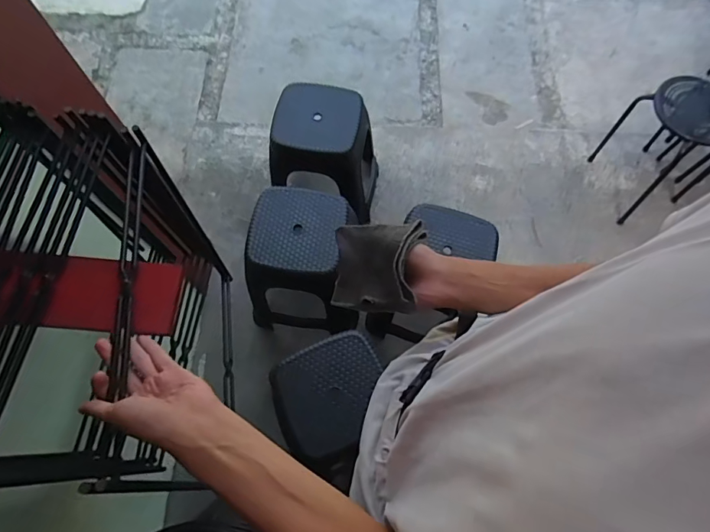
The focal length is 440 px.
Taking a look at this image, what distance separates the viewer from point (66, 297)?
54.9 centimetres

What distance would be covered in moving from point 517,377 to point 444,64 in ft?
7.718

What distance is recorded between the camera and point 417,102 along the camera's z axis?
2.233 meters

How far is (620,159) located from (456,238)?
114.8 centimetres

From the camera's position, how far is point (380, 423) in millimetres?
519

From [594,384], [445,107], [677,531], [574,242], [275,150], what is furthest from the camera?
[445,107]

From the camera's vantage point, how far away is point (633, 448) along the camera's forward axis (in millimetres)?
190

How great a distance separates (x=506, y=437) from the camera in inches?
10.87

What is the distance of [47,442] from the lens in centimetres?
96.2

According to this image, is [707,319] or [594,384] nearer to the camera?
[707,319]

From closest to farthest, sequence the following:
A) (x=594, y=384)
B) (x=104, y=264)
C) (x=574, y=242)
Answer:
1. (x=594, y=384)
2. (x=104, y=264)
3. (x=574, y=242)

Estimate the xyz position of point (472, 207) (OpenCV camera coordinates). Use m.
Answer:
(0.495, -0.246, 1.838)

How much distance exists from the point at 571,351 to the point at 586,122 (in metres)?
2.309

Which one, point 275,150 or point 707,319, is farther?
point 275,150

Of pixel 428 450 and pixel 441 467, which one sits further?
pixel 428 450

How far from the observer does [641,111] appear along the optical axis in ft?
6.070

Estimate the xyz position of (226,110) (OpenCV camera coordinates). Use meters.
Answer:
(-0.621, -0.757, 2.200)

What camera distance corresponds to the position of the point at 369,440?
515mm

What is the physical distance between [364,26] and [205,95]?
3.140 feet

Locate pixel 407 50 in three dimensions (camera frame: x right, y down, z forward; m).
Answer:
(0.291, -1.179, 2.420)

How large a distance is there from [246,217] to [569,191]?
1.357 meters

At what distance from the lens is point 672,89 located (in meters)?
1.462

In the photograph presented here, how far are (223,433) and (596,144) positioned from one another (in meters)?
2.009
